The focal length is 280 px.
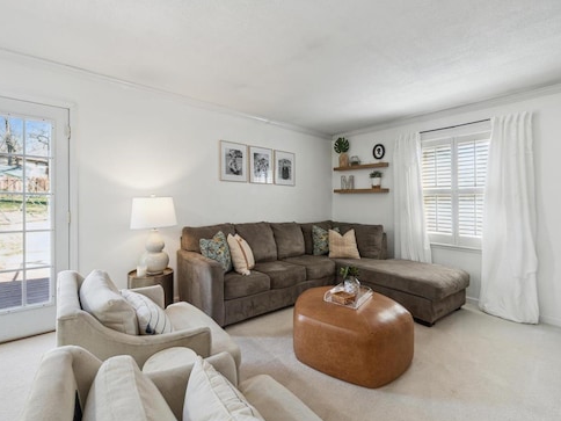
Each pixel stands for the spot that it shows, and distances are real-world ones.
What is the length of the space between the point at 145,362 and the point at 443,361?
2.19m

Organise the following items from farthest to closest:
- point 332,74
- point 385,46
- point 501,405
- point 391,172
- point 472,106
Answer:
point 391,172
point 472,106
point 332,74
point 385,46
point 501,405

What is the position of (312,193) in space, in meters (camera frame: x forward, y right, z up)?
(4.91, 0.53, 0.31)

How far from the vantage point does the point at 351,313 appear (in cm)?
211

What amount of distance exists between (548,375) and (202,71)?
3.72 meters

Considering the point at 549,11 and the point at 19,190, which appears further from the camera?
the point at 19,190

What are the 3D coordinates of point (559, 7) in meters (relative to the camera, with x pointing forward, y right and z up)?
(1.88, 1.75, 1.28)

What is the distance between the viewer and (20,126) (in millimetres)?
2328

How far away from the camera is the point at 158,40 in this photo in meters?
2.10

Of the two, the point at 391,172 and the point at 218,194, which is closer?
the point at 218,194

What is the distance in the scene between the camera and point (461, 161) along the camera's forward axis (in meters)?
3.71

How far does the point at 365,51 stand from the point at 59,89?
2770 millimetres

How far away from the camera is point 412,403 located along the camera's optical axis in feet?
5.93

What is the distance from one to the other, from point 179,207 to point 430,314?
116 inches

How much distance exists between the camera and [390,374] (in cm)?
198

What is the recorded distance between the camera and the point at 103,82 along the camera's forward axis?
8.99 feet

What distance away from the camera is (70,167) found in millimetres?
2566

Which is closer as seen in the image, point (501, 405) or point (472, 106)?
point (501, 405)

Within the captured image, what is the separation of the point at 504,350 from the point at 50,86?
462 centimetres

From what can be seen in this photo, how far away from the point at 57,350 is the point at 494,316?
395cm

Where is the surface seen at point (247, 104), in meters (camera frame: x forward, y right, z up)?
(3.58, -0.44, 1.36)

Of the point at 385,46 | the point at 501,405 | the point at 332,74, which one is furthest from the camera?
the point at 332,74

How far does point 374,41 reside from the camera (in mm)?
2210
